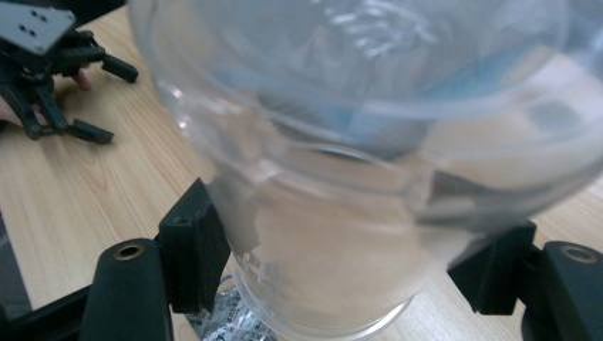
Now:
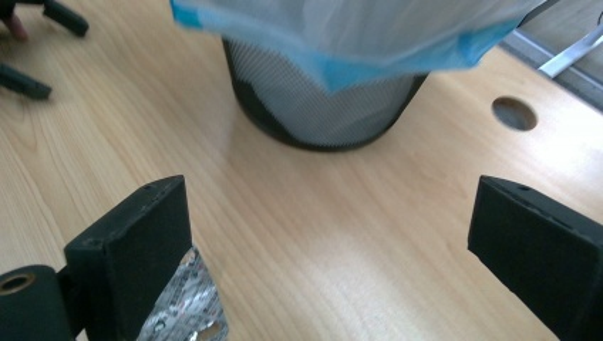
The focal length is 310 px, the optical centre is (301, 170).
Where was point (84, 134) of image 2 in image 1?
[143, 171]
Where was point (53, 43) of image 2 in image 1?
[111, 90]
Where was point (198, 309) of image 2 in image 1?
[251, 325]
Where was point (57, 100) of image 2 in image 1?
[118, 142]
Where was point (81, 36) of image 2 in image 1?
[133, 81]
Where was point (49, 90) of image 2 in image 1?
[111, 135]
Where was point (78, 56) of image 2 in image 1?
[131, 99]
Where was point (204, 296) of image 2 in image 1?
[254, 314]
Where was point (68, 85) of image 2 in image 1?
[126, 128]
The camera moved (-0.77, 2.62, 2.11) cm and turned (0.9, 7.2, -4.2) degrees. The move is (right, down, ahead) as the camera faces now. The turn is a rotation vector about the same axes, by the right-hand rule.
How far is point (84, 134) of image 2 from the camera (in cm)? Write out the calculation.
In image 1: (143, 171)
Lens distortion: small
With the camera's turn undone = (143, 171) rotated by (-0.9, -7.2, 4.2) degrees = (91, 162)
Shift in y = 162 - 134 = 28 px
Pixels from centre = 162 - 170 = -8 px
Depth = (focal length * move down - pixels from centre * move ahead) / shift = (310 * 2.62 - (-8) * 2.11) / 28 = (812.2 - (-16.88)) / 28 = 829.08 / 28 = 29.6 cm
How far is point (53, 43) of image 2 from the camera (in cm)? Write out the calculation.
In image 1: (111, 90)
Lens distortion: small
With the camera's turn undone = (111, 90) rotated by (-0.9, -7.2, 4.2) degrees = (61, 72)
Shift in y = 72 - 43 = 29 px
Pixels from centre = 72 - 170 = -98 px
Depth = (focal length * move down - pixels from centre * move ahead) / shift = (310 * 2.62 - (-98) * 2.11) / 29 = (812.2 - (-206.78)) / 29 = 1018.98 / 29 = 35.1 cm
